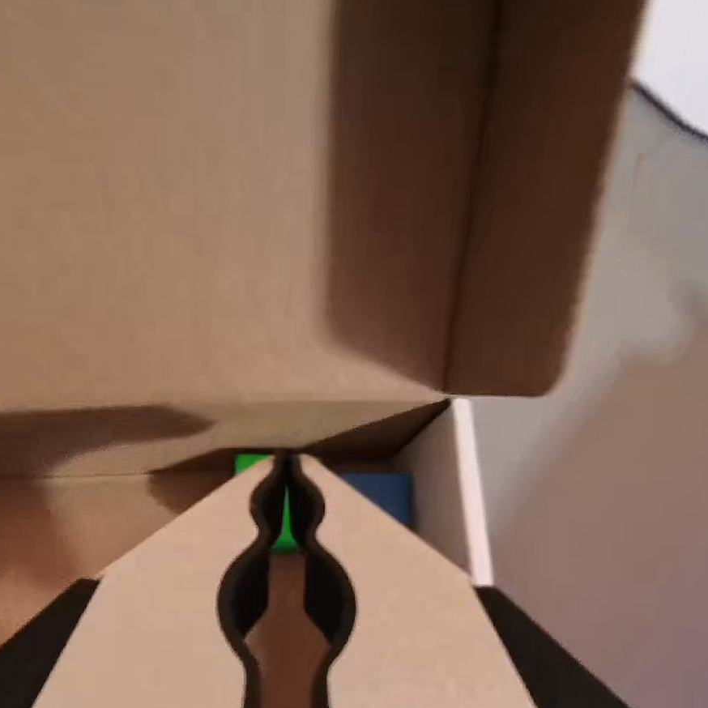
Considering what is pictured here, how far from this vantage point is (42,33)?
12.9cm

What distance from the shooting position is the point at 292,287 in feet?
0.50

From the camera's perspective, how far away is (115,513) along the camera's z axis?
190 millimetres

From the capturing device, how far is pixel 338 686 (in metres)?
0.07

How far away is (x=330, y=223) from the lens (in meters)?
0.15

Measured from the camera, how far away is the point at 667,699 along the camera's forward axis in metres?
0.20
